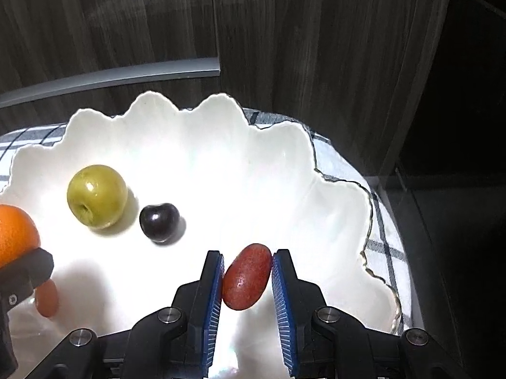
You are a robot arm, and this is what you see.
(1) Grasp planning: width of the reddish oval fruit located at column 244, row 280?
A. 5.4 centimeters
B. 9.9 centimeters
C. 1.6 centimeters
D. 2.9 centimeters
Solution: C
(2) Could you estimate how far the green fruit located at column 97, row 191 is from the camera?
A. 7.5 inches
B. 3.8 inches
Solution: A
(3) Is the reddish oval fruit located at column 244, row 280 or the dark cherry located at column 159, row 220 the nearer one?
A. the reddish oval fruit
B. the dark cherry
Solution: A
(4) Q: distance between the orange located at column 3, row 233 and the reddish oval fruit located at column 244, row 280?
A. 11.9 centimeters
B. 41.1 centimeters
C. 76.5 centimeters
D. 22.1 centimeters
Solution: A
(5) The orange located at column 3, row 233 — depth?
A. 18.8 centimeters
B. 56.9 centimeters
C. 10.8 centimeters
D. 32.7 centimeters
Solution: C
